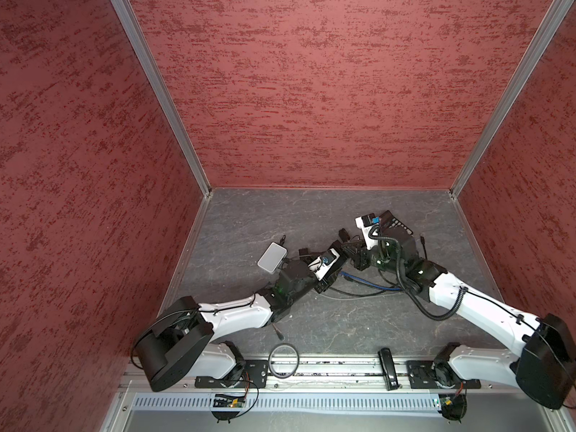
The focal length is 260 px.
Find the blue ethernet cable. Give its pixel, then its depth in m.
(358, 279), 0.947 m
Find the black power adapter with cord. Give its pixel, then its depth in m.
(289, 260), 0.985 m
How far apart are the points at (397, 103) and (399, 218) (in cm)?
46.8
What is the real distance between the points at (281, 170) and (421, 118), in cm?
61.3
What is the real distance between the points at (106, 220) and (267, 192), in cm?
64.1
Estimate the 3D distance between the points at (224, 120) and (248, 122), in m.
0.091
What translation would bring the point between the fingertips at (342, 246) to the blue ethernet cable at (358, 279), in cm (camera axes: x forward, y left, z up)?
16.2, -7.4, -14.0
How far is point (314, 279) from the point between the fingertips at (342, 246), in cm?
13.2
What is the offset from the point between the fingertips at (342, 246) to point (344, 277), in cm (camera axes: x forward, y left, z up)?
16.1, -2.2, -13.4
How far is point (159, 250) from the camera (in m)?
0.918
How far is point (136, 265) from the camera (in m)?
0.798
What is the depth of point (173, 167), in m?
1.004
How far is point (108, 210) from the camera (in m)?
0.689
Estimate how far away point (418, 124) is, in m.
1.009
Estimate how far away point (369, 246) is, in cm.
69.1
